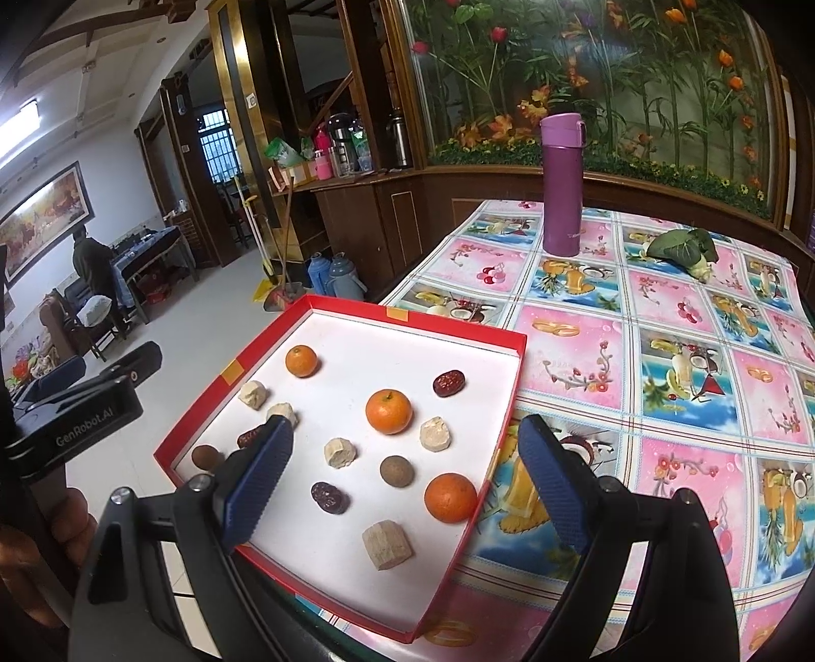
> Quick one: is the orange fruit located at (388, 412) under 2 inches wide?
Yes.
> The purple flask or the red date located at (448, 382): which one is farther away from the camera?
purple flask
